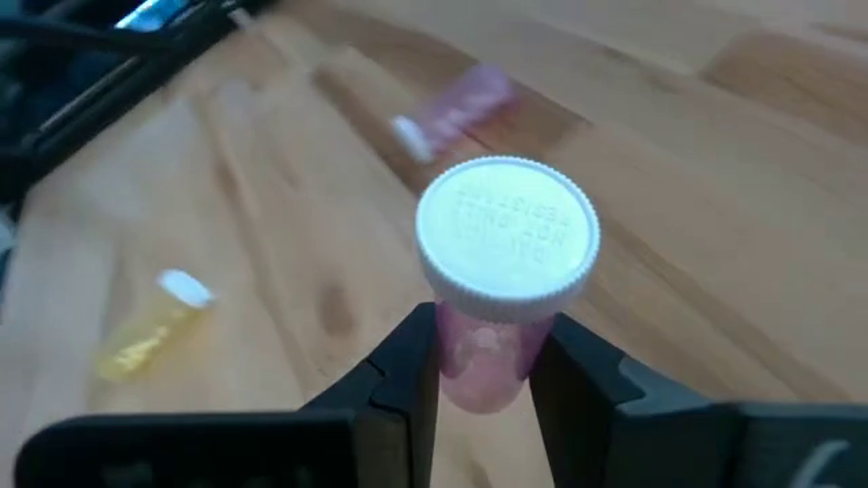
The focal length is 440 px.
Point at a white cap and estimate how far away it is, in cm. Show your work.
Position in the image: (507, 224)
Opposite edges: (417, 239), (600, 239)
Size in the image = 600 − 417 = 183 px
Real size ≈ 2.6 cm
Depth = focal length × real size / size in the image = 440 × 2.6 / 183 = 6.3 cm
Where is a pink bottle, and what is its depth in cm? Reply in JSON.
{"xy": [480, 92], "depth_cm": 24.9}
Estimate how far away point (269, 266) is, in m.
0.25
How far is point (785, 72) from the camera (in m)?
0.18
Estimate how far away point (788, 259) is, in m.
0.14
